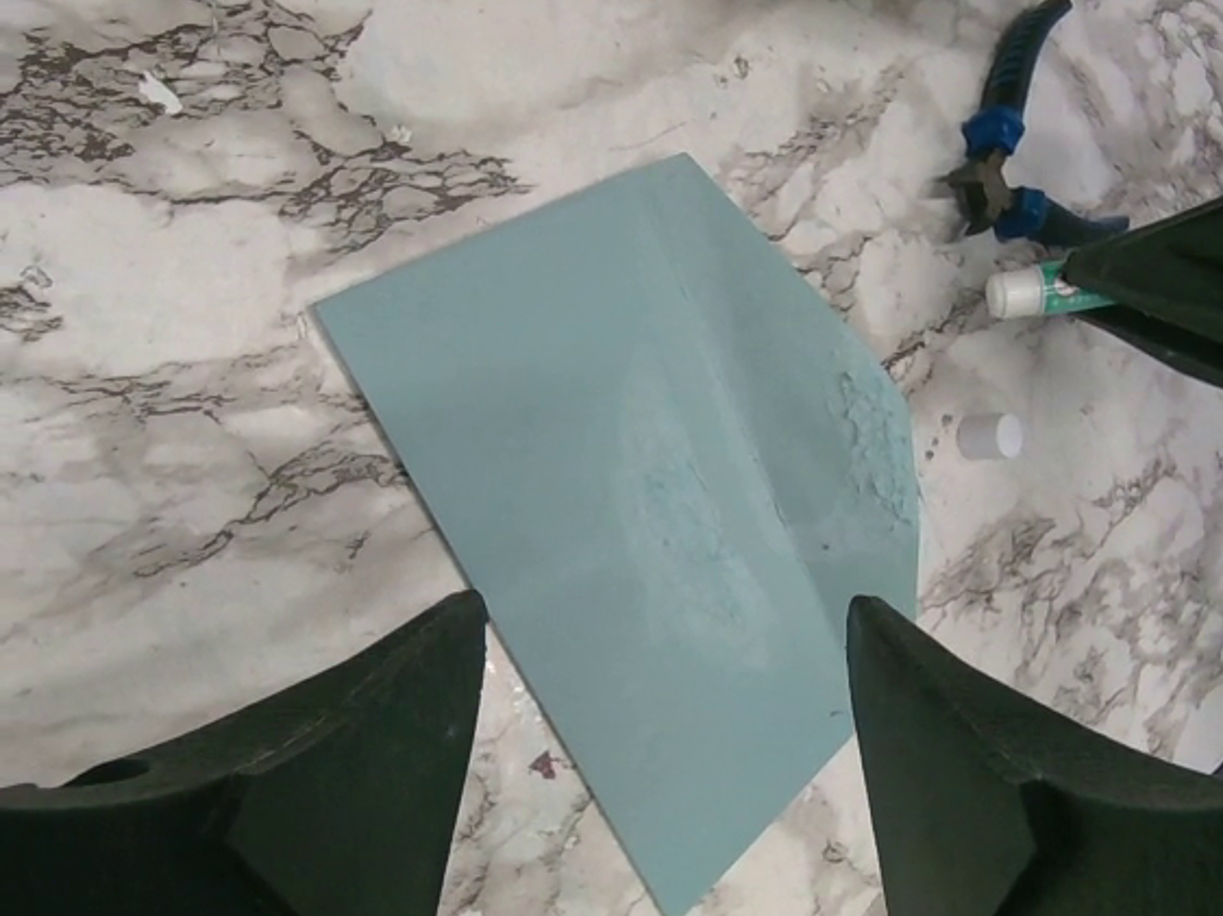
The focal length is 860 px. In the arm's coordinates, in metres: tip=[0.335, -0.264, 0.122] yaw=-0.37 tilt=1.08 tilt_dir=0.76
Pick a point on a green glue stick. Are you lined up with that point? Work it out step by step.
Green glue stick: at (1032, 290)
Going straight down, the gripper lands at: (434, 591)
Error right in the image ≈ 0.203 m
Error up in the image ≈ 0.108 m
Image right, in the arm's axes = (cos(yaw), sin(yaw)) = (cos(-0.37), sin(-0.37)) = (0.932, -0.362)
Image up, in the arm's axes = (-sin(yaw), cos(yaw)) = (0.362, 0.932)
Move = error right × image right + error up × image up = 0.203 × (0.932, -0.362) + 0.108 × (0.362, 0.932) = (0.228, 0.027) m
Goal = tip + move = (0.335, -0.264) + (0.228, 0.027) = (0.563, -0.237) m
Distance to move = √(0.228² + 0.027²) = 0.230 m
Lined up (within 0.02 m)? 0.230 ≥ 0.02, so no
